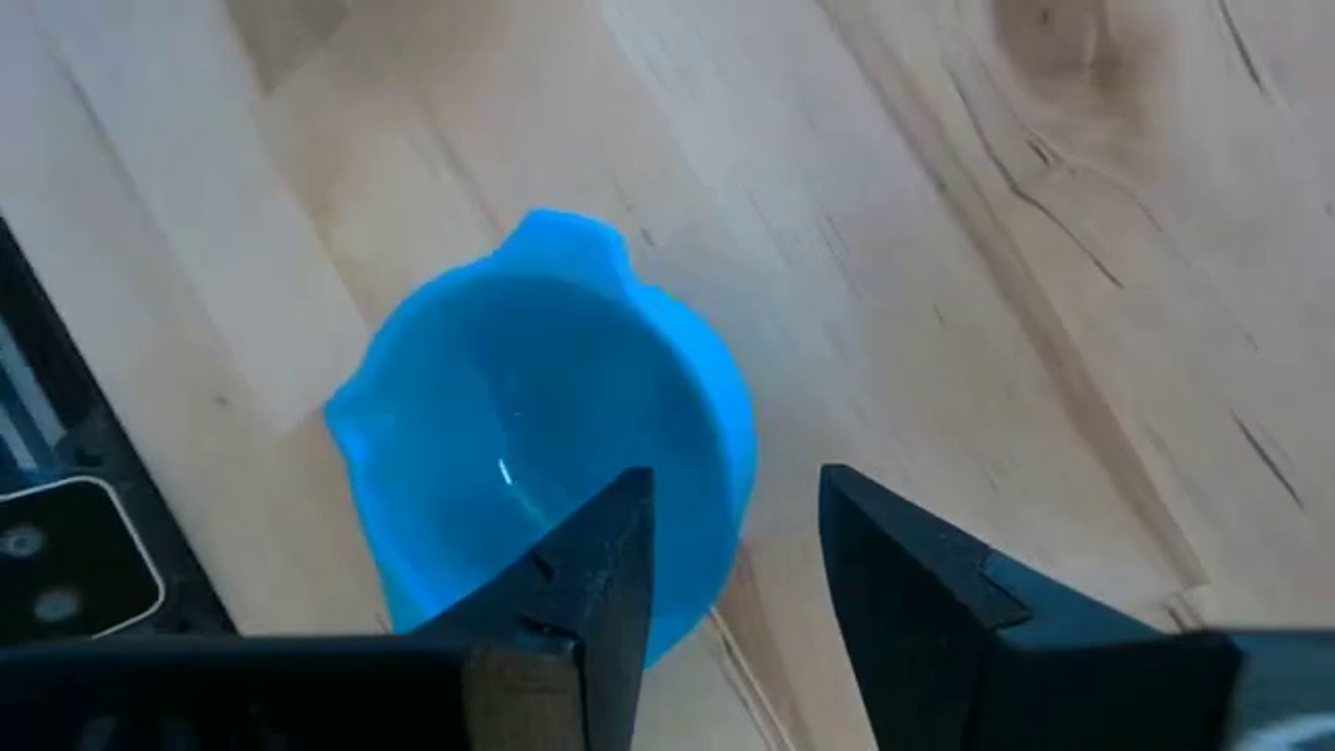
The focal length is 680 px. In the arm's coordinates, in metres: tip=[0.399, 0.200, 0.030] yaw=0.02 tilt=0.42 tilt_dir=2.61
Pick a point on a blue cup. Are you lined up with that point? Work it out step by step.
Blue cup: at (545, 378)
Going straight down, the gripper lands at: (746, 492)
Offset right in the picture ≈ -0.043 m
Offset up in the picture ≈ 0.015 m
Picture right, in the arm's axes = (cos(yaw), sin(yaw)) = (cos(0.02), sin(0.02)) = (1.000, 0.020)
Picture up, in the arm's axes = (-sin(yaw), cos(yaw)) = (-0.020, 1.000)
Move = offset right × picture right + offset up × picture up = -0.043 × (1.000, 0.020) + 0.015 × (-0.020, 1.000) = (-0.043, 0.014) m
Goal = tip + move = (0.399, 0.200) + (-0.043, 0.014) = (0.356, 0.214) m
Distance to move = √((-0.043)² + 0.014²) = 0.045 m
Lined up (within 0.02 m)? 0.045 ≥ 0.02, so no
